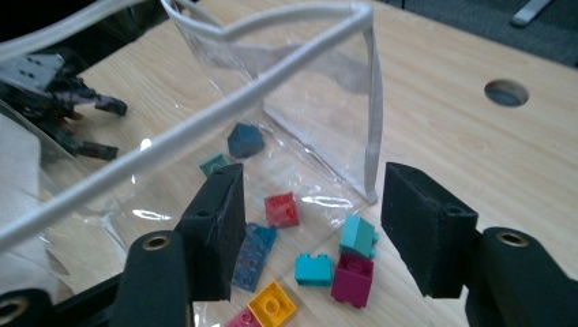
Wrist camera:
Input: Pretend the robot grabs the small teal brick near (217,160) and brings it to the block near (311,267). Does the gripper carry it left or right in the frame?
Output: right
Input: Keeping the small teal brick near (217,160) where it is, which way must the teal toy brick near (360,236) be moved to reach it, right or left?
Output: left
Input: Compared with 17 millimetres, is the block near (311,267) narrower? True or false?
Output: false
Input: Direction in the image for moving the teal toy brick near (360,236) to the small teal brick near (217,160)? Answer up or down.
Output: up
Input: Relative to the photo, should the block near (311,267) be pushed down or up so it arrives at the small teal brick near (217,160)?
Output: up
